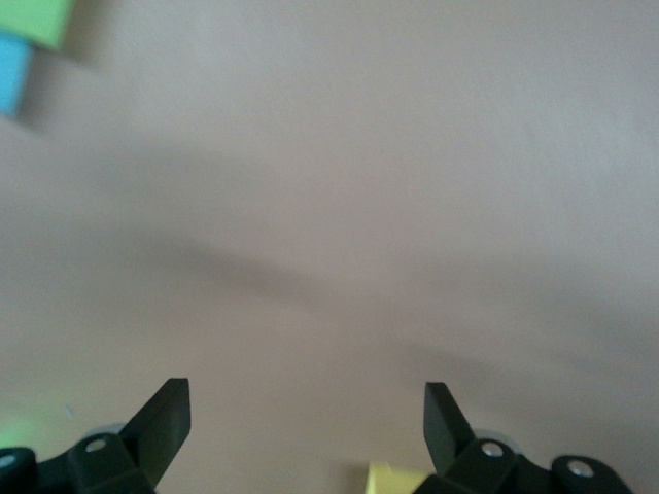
sideways + vertical offset from gripper axis to the green block at x=37, y=21
Use mm. Use a full sentence. Before approaching the green block at x=37, y=21, the arm must first move 201mm left and 216mm up.
how far do I still have to push forward to be even with the green block at x=37, y=21
Use mm. Use a full sentence. The remaining forward travel before the fingers are even with the green block at x=37, y=21 is 139mm.
